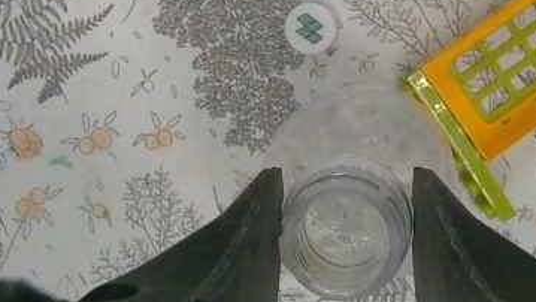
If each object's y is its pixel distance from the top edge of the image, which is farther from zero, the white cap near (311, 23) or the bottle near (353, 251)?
The bottle.

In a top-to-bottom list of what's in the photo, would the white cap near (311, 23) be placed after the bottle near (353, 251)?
No.

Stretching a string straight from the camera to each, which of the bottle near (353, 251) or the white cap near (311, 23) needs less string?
The bottle.

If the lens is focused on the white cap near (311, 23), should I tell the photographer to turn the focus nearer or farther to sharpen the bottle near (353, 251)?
Nearer.

